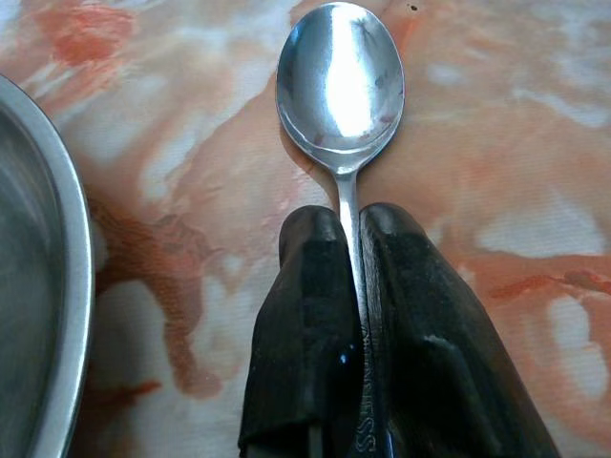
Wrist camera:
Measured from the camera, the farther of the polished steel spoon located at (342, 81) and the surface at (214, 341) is the polished steel spoon located at (342, 81).
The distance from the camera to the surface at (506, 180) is 12 cm.
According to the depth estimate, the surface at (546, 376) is 9 cm from the camera.
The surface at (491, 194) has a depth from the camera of 11 cm.
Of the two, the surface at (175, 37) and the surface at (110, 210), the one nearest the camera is the surface at (110, 210).
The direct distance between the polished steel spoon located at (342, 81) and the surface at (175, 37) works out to 8 cm.
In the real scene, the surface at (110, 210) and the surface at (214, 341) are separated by 5 cm, point to point.
